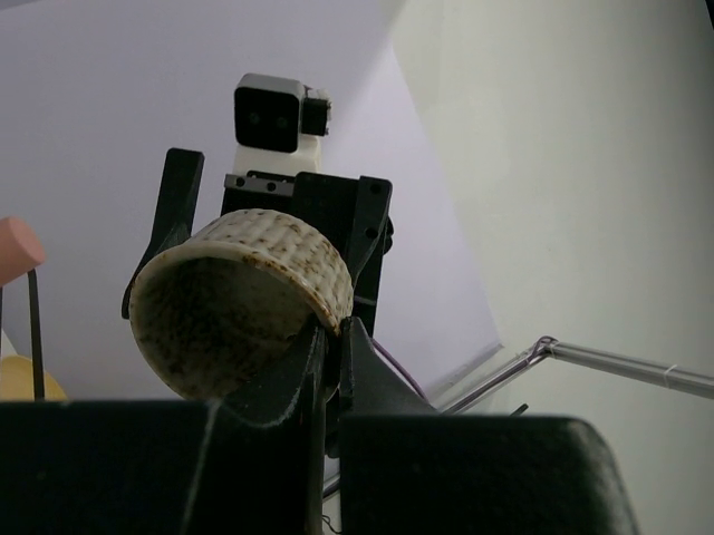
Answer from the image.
depth of the surface at (682, 119)
Answer in m. Digits only.
=> 1.331
Which is nearer to us in this shot, the surface at (250, 284) or the surface at (277, 269)?
=> surface at (277, 269)
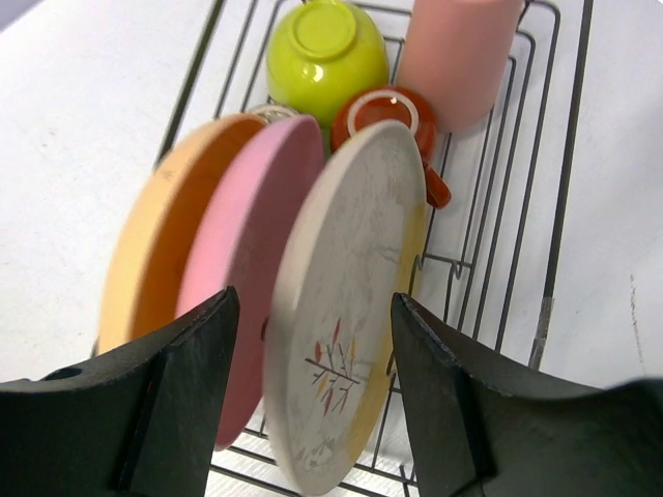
depth of the surface at (395, 439)
Answer in m. Digits only.
=> 0.324
Which is nearer to us in this shot, the surface at (470, 351) or the surface at (461, 122)?
=> surface at (470, 351)
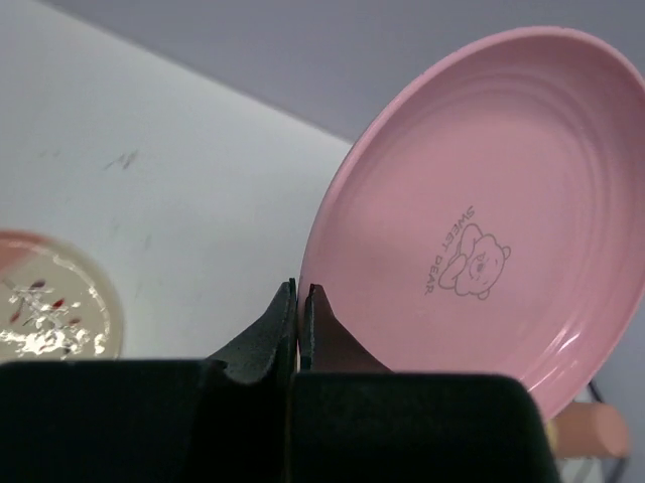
depth of the surface at (205, 177)
Answer in m. Digits only.
=> 0.513
Which is nearer to us in this shot, the surface at (162, 172) or the surface at (369, 222)?
=> surface at (369, 222)
